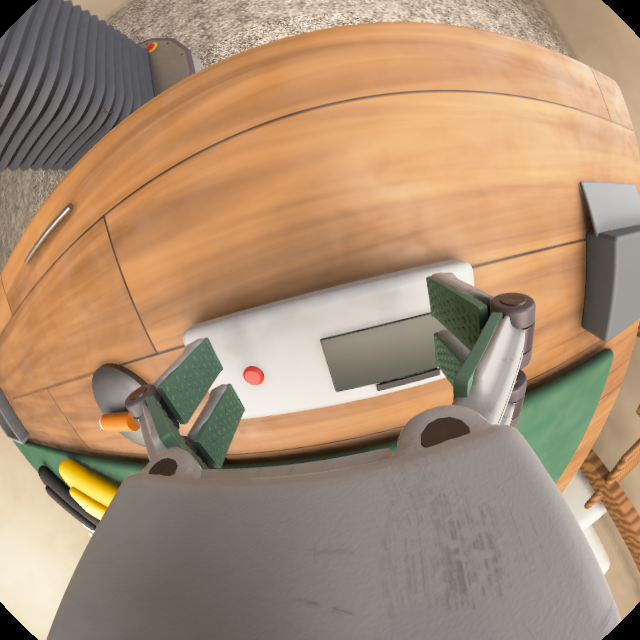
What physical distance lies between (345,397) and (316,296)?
0.262 ft

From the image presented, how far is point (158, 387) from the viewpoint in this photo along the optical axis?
0.085 metres

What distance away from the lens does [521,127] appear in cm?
12.2

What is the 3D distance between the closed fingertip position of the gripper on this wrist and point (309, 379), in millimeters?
60

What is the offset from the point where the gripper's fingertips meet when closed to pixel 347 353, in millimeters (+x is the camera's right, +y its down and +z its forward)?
(16, 6, 42)

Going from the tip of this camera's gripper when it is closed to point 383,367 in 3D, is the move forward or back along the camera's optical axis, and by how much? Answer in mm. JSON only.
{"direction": "forward", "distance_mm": 45}

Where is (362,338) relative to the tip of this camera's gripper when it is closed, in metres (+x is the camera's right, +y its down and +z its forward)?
(0.025, -0.005, 0.038)

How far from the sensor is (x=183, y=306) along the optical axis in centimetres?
18.9

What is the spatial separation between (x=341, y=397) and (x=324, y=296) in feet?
0.257

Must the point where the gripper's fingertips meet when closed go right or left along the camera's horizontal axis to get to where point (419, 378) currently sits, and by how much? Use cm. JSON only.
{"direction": "right", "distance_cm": 7.1}

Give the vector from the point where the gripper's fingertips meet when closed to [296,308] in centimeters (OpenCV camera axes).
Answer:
(-1.7, -2.4, 3.5)

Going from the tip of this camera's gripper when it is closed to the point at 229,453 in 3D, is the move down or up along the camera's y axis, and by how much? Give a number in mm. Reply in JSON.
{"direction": "down", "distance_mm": 136}

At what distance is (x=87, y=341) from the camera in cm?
20.8

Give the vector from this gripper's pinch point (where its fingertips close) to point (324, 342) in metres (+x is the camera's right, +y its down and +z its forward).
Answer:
(0.001, -0.002, 0.039)

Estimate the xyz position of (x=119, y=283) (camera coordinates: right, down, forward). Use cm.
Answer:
(-18.2, -3.3, 18.2)

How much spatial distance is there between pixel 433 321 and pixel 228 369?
150 millimetres

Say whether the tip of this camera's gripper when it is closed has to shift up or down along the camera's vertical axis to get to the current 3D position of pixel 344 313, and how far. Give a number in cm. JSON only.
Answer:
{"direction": "up", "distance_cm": 2.1}

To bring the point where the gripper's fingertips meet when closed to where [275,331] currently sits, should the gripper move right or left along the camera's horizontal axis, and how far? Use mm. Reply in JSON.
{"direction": "left", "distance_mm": 32}

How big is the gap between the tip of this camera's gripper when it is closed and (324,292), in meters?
0.051

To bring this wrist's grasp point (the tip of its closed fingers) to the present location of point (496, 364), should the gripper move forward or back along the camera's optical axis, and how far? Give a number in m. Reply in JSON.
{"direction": "back", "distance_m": 0.079}
